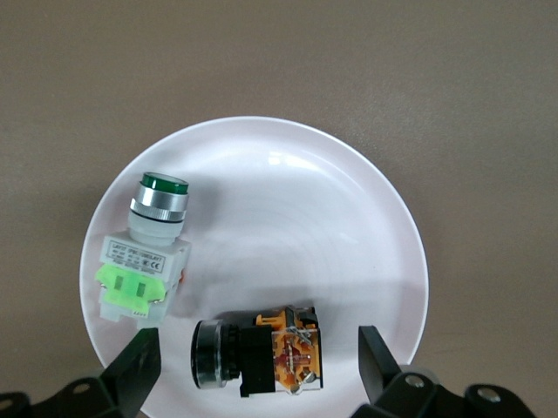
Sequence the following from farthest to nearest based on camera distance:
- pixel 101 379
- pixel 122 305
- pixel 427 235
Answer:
pixel 427 235
pixel 122 305
pixel 101 379

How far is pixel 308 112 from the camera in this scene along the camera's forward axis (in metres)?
0.18

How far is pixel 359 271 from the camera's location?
19.0 centimetres

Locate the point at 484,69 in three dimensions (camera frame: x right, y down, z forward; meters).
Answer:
(0.108, -0.075, 0.178)

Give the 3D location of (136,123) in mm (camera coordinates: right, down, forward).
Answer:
(-81, -49, 188)

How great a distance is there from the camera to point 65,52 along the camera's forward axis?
0.18 meters

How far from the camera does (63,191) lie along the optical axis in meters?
0.19

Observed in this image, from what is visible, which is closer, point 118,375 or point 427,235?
point 118,375

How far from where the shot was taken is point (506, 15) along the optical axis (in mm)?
174

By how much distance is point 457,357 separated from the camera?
7.81 inches

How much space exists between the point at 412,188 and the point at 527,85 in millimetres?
80

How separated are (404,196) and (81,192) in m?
0.18

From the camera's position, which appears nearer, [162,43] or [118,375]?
[118,375]

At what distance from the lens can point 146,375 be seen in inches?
5.28

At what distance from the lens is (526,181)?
0.18m

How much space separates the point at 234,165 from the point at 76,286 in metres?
0.12

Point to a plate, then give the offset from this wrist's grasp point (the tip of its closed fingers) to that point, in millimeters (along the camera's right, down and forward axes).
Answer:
(350, 226), offset (49, -51, 23)

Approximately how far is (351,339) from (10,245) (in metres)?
0.21
